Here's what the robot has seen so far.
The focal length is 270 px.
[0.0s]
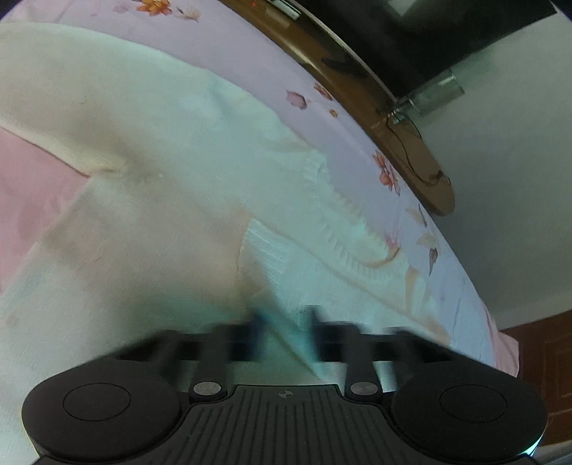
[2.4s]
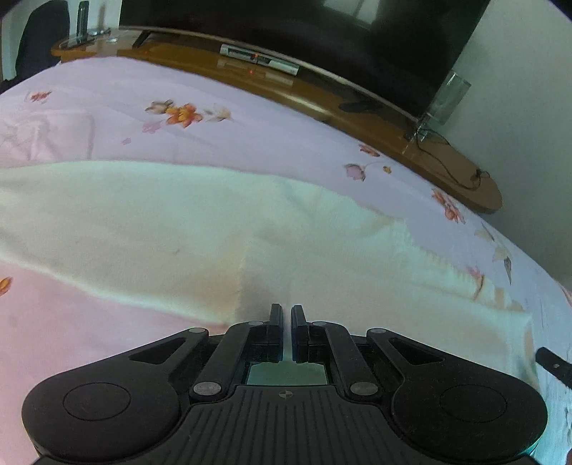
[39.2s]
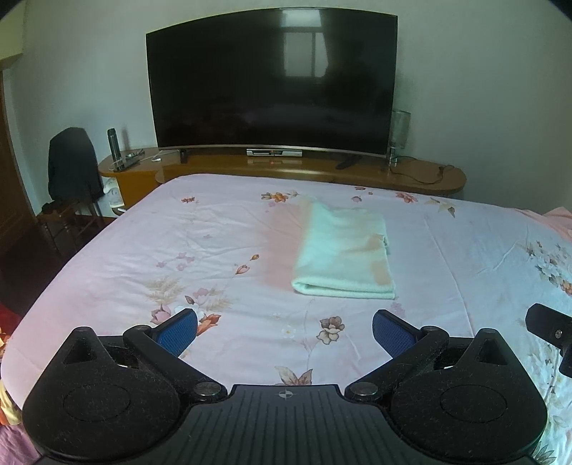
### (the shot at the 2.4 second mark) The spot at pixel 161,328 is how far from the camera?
0.144 meters.

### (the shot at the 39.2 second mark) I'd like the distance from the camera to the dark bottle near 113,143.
1.416 meters.

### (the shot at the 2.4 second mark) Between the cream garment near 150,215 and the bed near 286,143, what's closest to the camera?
The cream garment.

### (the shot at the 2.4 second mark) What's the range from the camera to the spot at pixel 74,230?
0.154 meters.

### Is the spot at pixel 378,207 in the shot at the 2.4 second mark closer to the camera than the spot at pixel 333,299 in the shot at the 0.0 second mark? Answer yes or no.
No.

